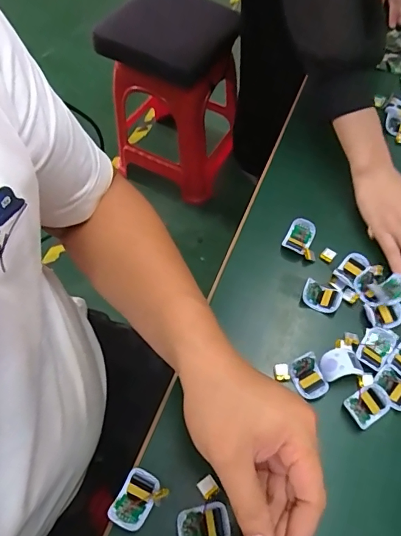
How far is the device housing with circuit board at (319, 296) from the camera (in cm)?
47.7
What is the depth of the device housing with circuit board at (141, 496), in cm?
36.2
